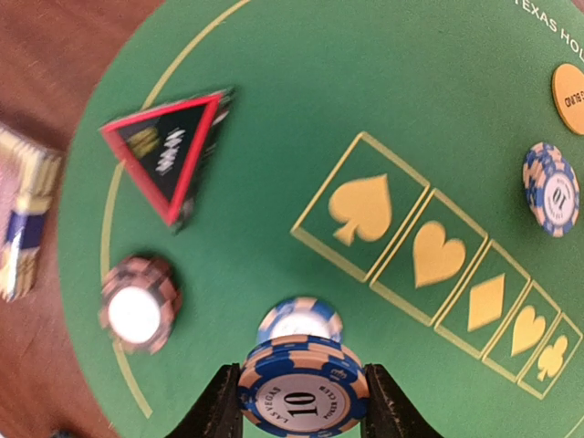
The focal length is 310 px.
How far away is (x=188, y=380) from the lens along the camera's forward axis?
0.144 m

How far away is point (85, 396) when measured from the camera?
0.146 meters

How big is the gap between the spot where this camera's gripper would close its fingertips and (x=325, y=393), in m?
0.016

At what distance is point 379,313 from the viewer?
0.471 feet

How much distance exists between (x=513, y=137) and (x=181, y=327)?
205 mm

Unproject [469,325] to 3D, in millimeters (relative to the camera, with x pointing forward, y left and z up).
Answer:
(145, -95, -60)

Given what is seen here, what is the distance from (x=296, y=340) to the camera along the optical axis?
0.268ft

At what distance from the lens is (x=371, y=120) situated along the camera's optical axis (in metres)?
0.138

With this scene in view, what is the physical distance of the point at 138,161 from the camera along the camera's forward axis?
12.7 cm

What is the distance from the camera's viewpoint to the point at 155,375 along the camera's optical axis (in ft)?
0.470

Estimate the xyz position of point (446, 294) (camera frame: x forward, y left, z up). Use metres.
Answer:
(0.144, -0.077, -0.040)

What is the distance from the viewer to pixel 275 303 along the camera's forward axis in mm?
142

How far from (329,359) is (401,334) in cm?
8.5

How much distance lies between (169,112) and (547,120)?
0.692ft

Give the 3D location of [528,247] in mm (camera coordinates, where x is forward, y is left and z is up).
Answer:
(144, -134, -18)

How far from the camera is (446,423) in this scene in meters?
0.149

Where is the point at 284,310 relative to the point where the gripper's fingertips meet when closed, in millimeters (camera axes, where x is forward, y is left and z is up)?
(48, 7, 11)

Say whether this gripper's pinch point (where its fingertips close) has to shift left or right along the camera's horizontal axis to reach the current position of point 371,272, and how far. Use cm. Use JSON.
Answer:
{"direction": "right", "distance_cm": 3.4}

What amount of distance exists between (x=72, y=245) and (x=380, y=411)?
164 millimetres

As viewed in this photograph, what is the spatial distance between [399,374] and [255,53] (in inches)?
7.12

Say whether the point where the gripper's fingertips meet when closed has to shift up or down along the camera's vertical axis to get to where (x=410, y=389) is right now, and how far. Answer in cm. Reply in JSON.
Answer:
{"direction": "down", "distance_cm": 4.2}

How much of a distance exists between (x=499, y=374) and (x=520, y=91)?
0.173 metres
